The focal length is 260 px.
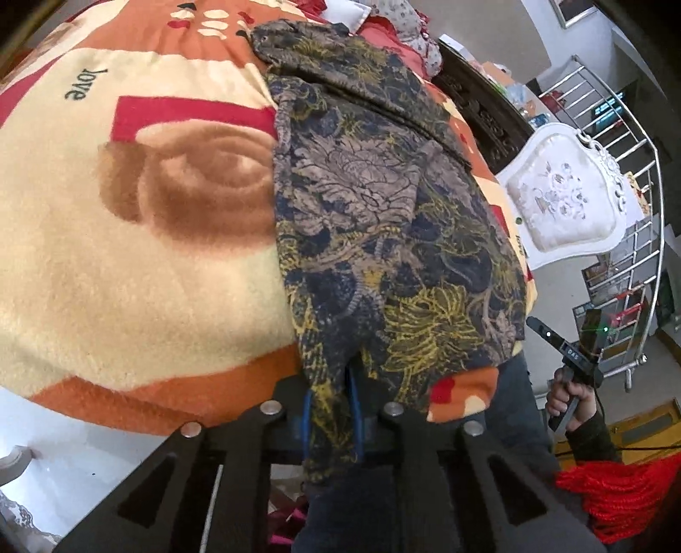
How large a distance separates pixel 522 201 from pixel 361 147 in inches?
33.16

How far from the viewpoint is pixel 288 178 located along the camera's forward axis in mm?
145

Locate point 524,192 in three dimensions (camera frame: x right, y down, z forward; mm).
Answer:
(693, -350, 687)

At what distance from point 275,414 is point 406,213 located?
160mm

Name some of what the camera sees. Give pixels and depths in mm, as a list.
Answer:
- dark floral garment (383, 221): 168 mm
- blanket (127, 264): 83 mm

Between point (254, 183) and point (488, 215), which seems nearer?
point (254, 183)

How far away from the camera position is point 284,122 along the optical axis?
16.1 centimetres

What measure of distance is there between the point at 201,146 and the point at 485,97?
1.500 metres

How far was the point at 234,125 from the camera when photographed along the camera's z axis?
0.142 metres

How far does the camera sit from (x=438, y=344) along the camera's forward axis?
16.0cm

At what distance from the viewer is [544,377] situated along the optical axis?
1.503 meters

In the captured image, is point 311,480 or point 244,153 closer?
point 311,480

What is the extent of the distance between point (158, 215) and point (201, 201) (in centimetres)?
2.4

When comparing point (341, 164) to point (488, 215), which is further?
point (488, 215)

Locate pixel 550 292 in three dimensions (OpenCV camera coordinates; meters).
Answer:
(1.233, 0.010, 1.073)

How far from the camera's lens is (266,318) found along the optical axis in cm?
11.2

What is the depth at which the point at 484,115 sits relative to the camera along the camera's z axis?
944mm

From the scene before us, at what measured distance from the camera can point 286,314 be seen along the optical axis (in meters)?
0.117
